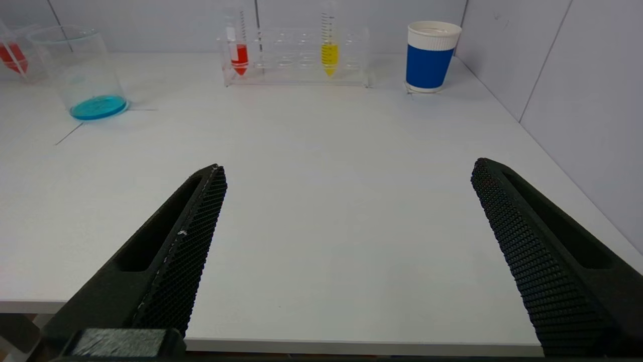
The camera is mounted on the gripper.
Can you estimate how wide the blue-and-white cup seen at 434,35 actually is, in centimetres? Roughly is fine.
approx. 6 cm
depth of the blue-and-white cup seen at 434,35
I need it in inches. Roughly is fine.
approx. 18 in
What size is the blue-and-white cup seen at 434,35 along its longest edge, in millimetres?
approx. 109 mm
